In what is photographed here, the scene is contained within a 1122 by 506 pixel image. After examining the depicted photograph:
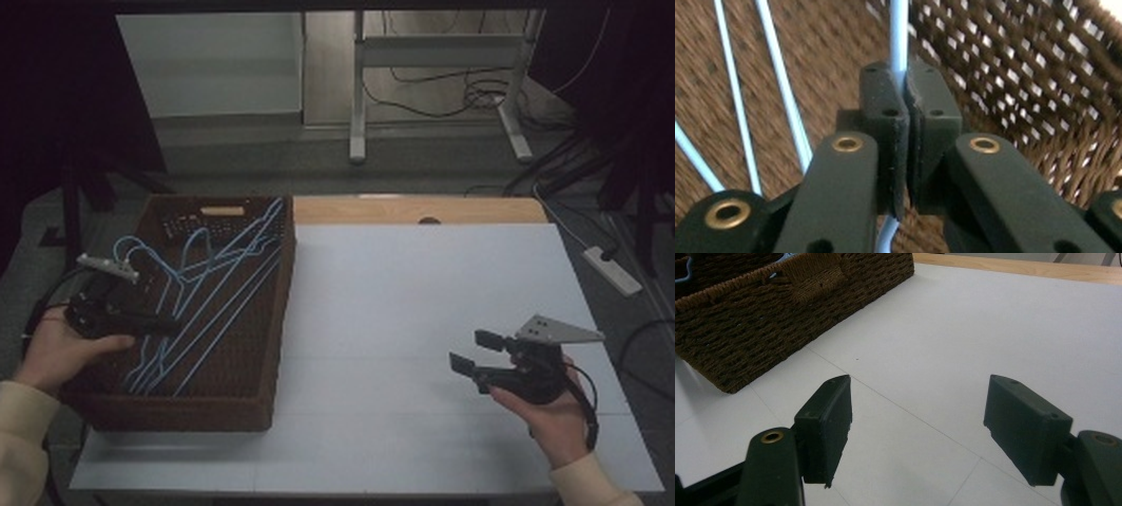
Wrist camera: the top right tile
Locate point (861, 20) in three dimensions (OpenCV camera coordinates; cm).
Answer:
(-2.7, -7.7, 25.7)

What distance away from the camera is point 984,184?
7.0cm

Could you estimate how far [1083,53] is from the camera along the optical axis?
7.62 inches

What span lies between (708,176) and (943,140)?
0.160 m

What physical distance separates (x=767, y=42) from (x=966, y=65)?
0.134 meters

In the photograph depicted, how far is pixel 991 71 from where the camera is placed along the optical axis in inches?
9.32

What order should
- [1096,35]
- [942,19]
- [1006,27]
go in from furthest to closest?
[942,19]
[1006,27]
[1096,35]

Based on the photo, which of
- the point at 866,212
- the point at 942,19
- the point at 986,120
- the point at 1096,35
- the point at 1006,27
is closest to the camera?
the point at 866,212

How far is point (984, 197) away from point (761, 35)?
203mm

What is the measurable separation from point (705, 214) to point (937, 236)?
191 mm

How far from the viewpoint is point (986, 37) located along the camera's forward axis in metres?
0.223

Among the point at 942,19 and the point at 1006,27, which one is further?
the point at 942,19

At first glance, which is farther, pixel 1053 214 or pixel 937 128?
pixel 937 128

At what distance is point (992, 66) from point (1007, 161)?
16.6 centimetres

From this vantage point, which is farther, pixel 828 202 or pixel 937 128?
pixel 937 128

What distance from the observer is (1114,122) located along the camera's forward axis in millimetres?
199

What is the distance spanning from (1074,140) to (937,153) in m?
0.160

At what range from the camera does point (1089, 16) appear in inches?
7.08

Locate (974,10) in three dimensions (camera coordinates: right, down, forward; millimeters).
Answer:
(45, -69, 216)

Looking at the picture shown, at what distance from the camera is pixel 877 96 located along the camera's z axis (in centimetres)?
9.9

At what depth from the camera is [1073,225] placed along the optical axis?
6.1 centimetres

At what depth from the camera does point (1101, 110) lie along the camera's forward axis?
0.206 metres

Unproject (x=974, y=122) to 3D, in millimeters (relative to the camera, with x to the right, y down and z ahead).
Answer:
(56, -3, 271)
